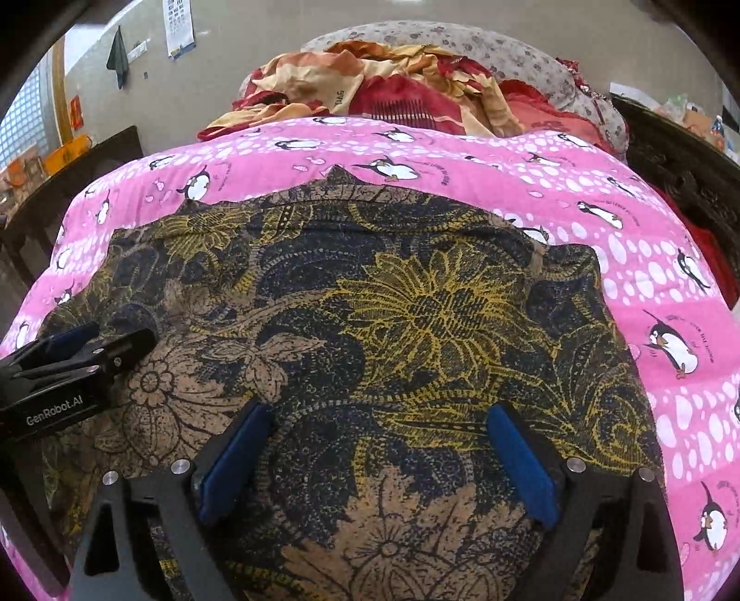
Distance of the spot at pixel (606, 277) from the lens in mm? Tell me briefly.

It's 154 mm away.

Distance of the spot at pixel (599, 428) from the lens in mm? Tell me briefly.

It's 85 mm away.

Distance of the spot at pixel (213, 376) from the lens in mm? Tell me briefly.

It's 115 mm away.

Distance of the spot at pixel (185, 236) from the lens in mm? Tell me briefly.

It's 178 mm away.

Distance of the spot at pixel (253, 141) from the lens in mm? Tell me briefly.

It's 254 mm away.

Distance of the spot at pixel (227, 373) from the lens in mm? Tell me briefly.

It's 116 mm away.

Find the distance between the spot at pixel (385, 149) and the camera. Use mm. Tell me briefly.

That's 246 mm.

